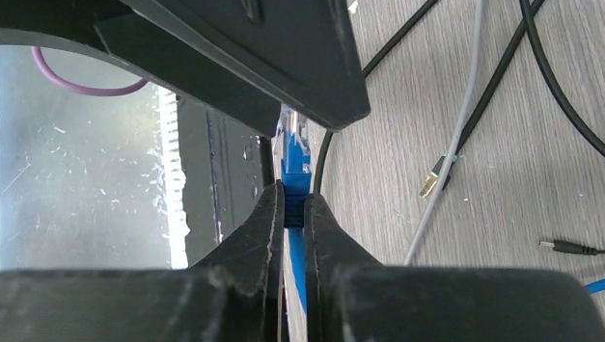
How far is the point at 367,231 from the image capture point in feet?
1.213

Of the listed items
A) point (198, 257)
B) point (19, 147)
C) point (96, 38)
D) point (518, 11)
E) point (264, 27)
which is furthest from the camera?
point (19, 147)

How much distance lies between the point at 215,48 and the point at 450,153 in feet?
0.906

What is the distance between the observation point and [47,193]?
22.50 inches

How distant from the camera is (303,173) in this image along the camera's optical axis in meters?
0.136

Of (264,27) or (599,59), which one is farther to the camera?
(599,59)

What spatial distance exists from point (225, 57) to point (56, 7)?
8.0 cm

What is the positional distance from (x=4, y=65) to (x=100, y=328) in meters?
0.762

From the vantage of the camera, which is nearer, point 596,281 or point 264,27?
point 264,27

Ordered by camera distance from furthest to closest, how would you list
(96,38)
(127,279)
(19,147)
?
(19,147), (96,38), (127,279)

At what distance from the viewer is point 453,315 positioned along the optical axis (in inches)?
1.27

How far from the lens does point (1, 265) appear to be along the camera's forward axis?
61.8cm

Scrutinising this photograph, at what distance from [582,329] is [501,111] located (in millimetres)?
325

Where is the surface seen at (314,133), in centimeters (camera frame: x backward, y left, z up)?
(-39.3, -1.1, 3.6)

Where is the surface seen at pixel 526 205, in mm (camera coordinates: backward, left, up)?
(-314, -169, -26)

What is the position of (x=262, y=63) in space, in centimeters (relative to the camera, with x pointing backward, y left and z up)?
(-9.6, 0.9, 2.5)

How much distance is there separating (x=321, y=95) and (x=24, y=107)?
2.132 ft

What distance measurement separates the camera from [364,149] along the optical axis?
0.372m

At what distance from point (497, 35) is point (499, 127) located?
0.074 metres

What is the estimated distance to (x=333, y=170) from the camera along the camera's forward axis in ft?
1.263

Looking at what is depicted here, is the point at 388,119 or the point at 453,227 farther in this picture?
the point at 388,119

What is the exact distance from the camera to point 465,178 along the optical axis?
333 millimetres

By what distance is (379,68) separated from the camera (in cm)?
36.6
